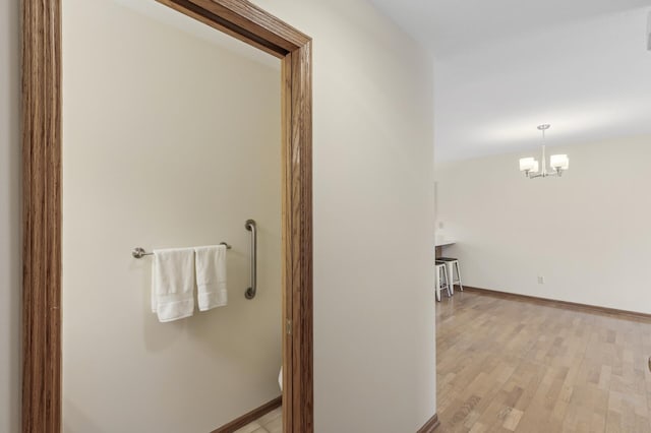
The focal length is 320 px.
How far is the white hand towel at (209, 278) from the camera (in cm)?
191.4
